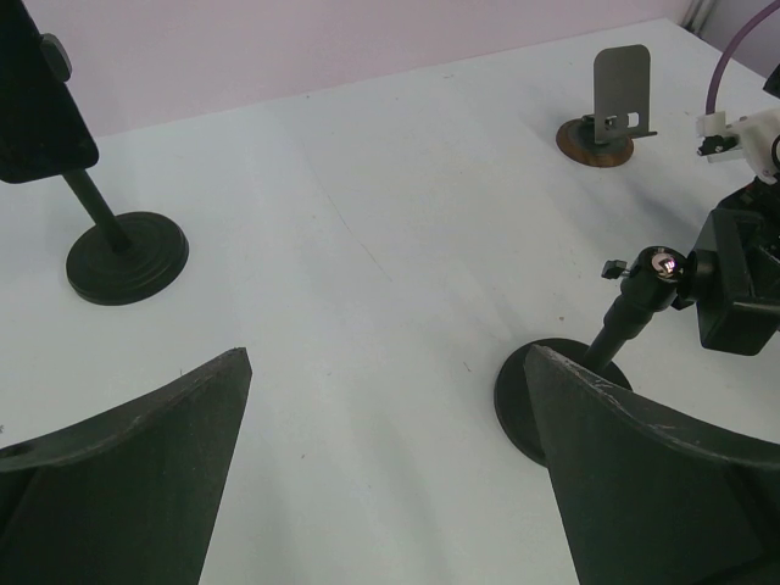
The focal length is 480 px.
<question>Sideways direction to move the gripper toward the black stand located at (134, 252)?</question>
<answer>left</answer>
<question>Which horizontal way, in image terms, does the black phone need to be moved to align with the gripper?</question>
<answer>right</answer>
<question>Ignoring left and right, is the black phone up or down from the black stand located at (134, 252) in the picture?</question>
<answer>up</answer>
